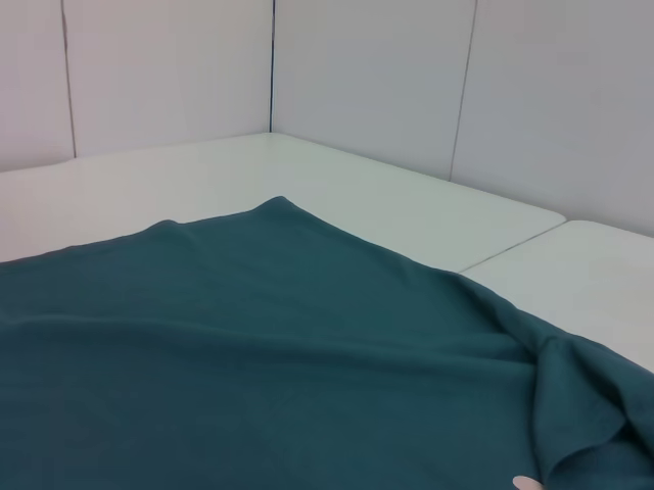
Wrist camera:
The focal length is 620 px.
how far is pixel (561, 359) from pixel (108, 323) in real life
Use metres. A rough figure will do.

0.34 m

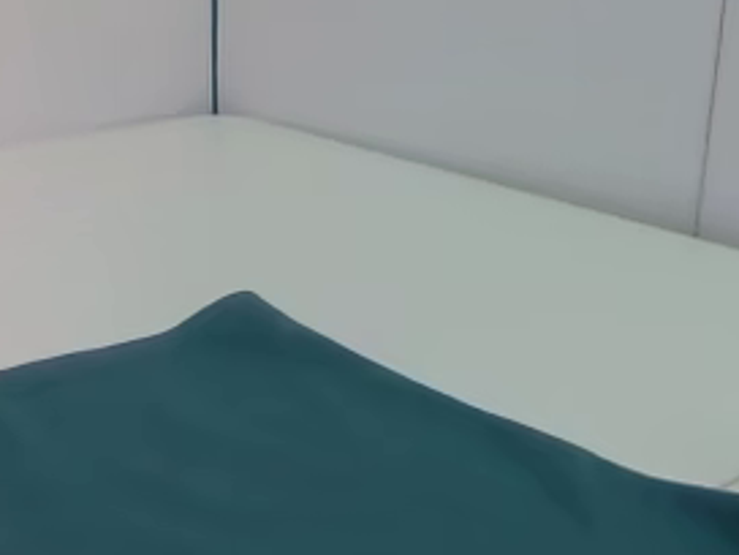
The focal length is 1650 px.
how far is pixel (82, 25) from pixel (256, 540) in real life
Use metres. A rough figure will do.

0.61 m

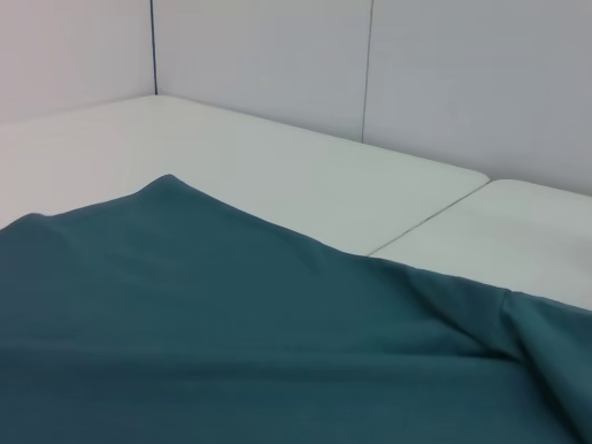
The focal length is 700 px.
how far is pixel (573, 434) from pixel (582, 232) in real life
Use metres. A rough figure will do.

0.32 m

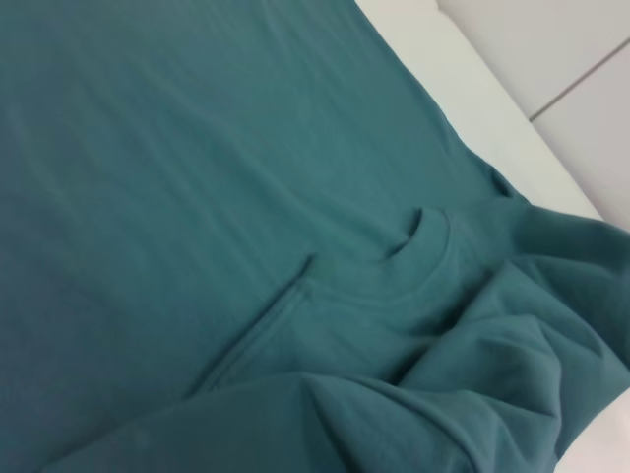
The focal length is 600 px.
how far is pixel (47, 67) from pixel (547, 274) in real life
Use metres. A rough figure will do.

0.36 m

